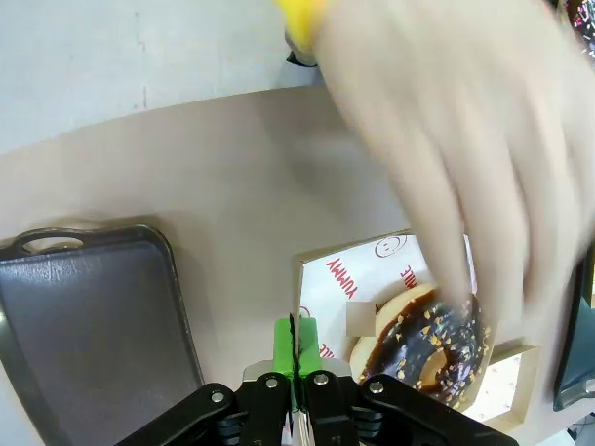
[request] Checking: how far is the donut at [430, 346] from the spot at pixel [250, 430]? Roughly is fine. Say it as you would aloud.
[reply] Ten centimetres.
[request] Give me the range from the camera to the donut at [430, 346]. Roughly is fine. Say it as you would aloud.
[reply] Fifteen centimetres.
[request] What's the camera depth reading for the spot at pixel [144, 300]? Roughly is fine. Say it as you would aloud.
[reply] Thirty-three centimetres.
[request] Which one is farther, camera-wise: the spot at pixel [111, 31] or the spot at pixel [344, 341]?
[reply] The spot at pixel [111, 31].
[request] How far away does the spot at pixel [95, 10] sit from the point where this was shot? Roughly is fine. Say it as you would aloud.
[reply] Ninety-three centimetres.
